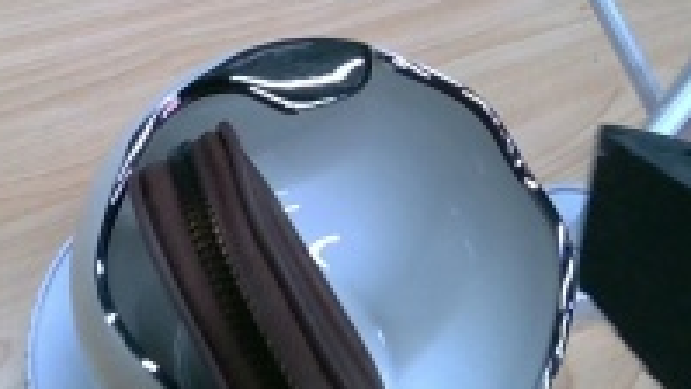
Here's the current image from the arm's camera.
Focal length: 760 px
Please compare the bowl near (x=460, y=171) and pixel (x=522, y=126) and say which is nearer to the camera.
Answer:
Going with the bowl near (x=460, y=171).
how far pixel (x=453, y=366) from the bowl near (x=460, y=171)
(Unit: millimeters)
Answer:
roughly 58 millimeters
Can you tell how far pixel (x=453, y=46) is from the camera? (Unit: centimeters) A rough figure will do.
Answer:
About 44 centimeters.
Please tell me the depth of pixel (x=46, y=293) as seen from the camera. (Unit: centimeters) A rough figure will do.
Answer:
25 centimeters, roughly.
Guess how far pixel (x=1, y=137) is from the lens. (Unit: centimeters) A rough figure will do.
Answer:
About 31 centimeters.
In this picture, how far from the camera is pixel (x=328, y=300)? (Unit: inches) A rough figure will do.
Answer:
6 inches, roughly.
